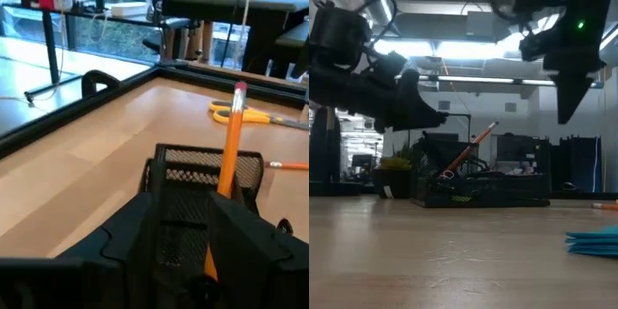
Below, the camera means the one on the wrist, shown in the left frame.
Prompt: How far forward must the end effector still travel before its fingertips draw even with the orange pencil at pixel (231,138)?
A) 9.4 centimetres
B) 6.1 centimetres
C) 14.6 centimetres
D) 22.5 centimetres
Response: B

